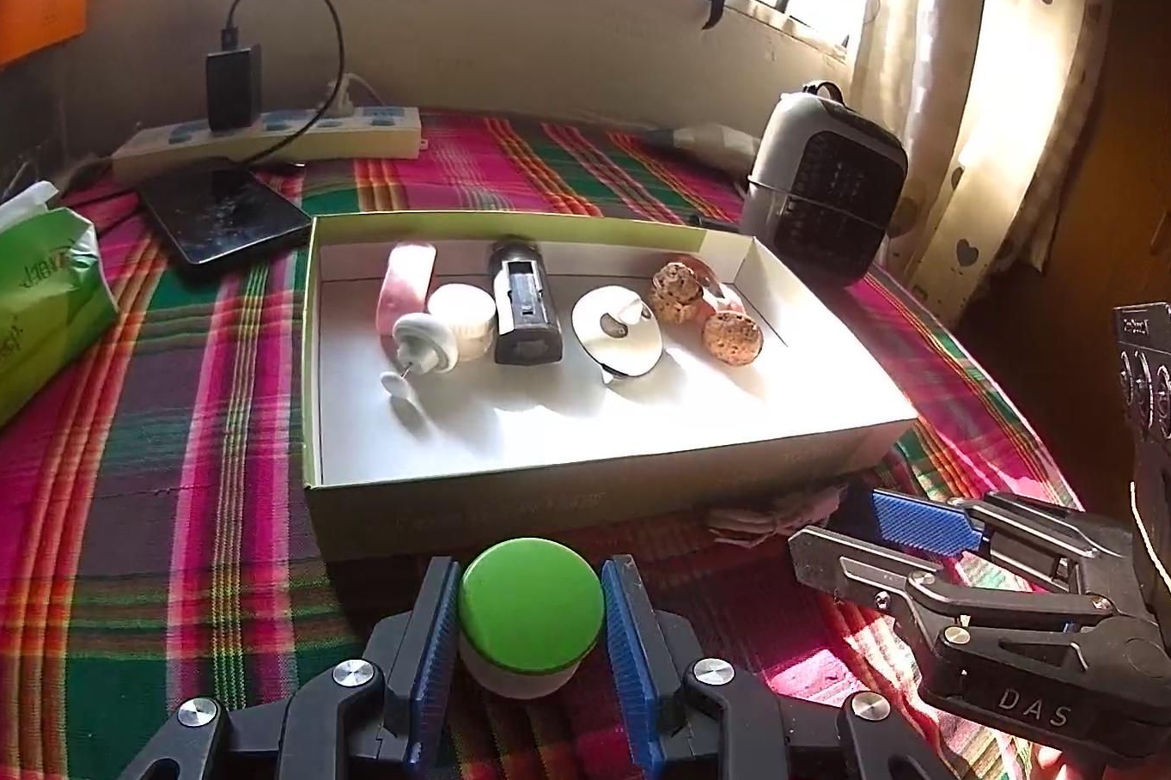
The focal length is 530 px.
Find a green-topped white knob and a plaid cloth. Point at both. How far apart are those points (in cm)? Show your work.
Green-topped white knob: pixel (531, 630), depth ≈ 9.7 cm
Plaid cloth: pixel (100, 539), depth ≈ 12.5 cm
Offset across the image ≈ 13.7 cm
Depth offset = 12.5 − 9.7 = 2.8 cm
Total distance = √(offset across the image² + depth offset²) = √(13.7² + 2.8²) = 14.0 cm
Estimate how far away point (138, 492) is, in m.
0.14
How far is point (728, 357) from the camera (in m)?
0.23
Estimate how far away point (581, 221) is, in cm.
24.0
